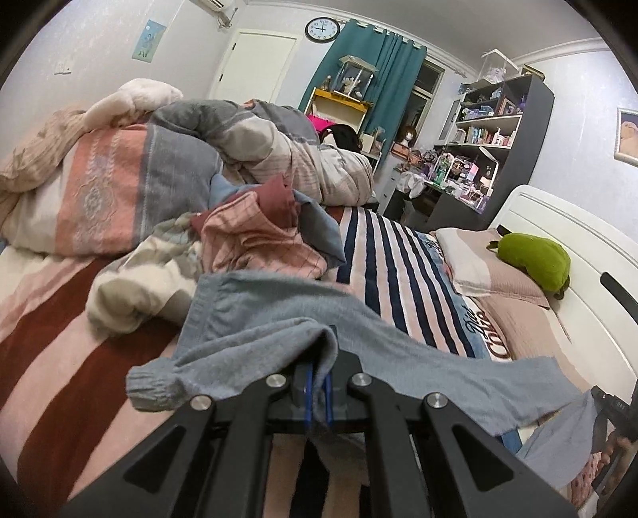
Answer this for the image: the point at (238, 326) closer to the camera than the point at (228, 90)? Yes
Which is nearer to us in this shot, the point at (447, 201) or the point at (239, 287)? The point at (239, 287)
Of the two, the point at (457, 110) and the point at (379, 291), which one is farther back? The point at (457, 110)
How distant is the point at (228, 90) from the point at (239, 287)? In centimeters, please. Roughly 325 cm
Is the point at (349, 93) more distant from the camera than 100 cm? Yes
